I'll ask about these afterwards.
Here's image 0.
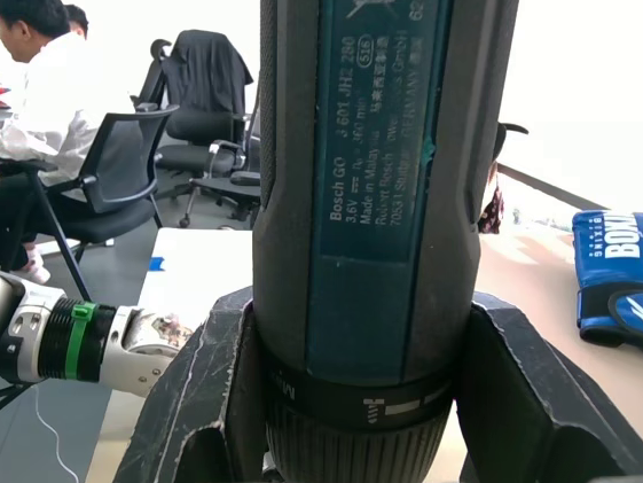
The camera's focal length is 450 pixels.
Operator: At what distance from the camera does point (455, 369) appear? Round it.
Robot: About 8 cm from the camera.
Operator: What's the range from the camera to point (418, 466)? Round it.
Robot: Roughly 8 cm from the viewpoint.
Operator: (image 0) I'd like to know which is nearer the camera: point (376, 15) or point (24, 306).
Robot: Point (376, 15) is in front.
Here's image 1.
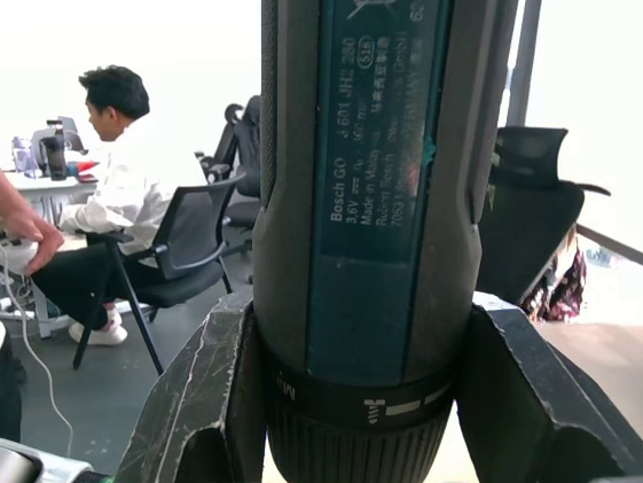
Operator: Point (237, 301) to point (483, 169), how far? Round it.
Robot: Best guess: 5 cm.
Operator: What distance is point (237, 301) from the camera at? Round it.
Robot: Close to 8 cm.
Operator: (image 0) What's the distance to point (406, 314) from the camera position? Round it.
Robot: Looks like 7 cm.
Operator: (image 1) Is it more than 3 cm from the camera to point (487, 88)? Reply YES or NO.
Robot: YES
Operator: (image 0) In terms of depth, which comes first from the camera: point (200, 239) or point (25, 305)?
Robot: Looks like point (25, 305).
